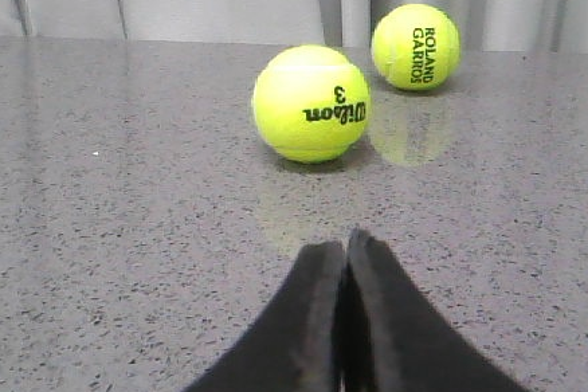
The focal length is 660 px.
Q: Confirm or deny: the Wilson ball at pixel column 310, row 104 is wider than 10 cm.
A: no
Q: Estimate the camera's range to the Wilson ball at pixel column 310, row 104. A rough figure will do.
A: about 35 cm
